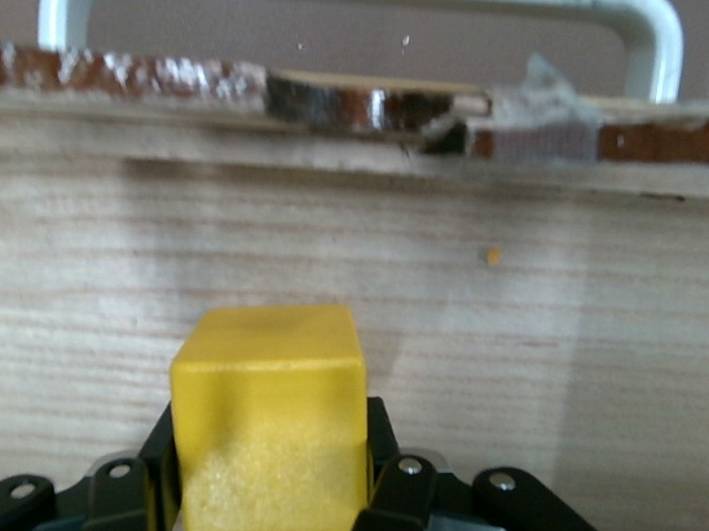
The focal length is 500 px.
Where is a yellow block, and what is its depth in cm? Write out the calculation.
Pixel: (269, 437)
Edge pixels: (173, 427), (368, 417)
Apparent size = √((368 − 173)² + (427 − 417)²) = 195 px
Physical size ≈ 5.0 cm
Depth = focal length × physical size / apparent size = 500 × 5.0 / 195 = 12.8 cm
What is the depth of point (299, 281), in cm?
17.1
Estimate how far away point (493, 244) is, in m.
0.17
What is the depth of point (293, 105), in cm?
10.0
